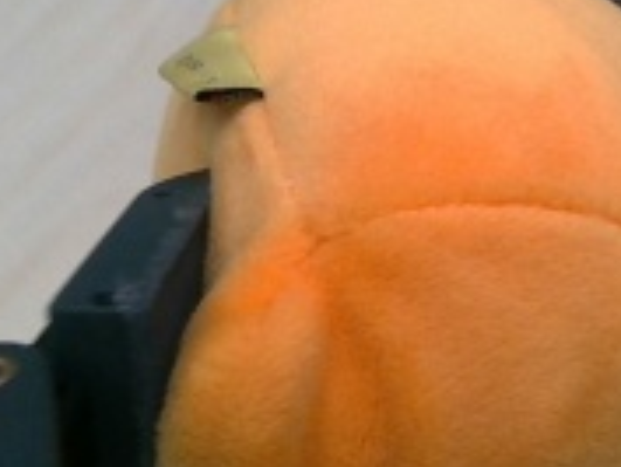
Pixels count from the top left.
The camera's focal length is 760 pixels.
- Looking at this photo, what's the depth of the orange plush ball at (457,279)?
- about 74 millimeters
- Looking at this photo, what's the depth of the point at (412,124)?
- about 79 millimeters
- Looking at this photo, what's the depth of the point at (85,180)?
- about 254 millimeters
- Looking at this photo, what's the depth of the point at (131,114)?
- about 272 millimeters
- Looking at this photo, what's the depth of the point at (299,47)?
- about 90 millimeters
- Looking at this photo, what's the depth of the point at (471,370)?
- about 72 millimeters
